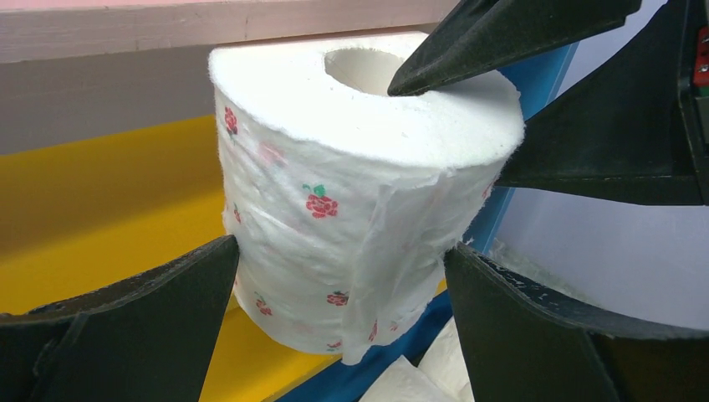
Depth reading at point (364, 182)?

Roughly 3.7 inches.

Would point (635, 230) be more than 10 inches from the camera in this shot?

Yep.

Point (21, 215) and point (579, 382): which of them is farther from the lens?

Point (21, 215).

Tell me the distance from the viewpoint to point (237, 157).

Roughly 4.3 inches.

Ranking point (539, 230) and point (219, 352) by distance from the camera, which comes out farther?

Point (539, 230).

